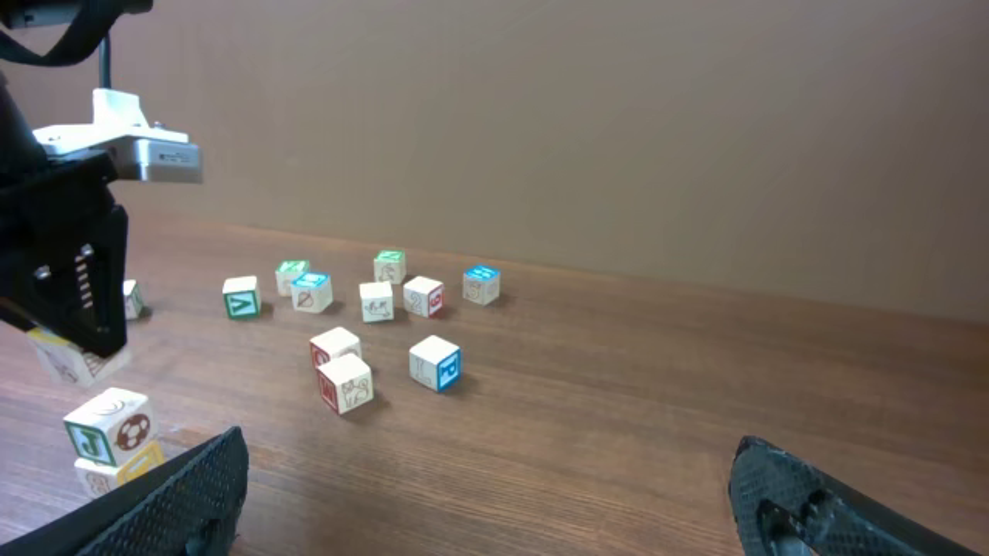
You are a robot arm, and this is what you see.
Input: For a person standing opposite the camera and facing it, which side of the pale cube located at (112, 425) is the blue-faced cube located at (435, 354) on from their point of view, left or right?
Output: left
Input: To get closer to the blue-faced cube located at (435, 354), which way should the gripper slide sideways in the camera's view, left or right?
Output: left
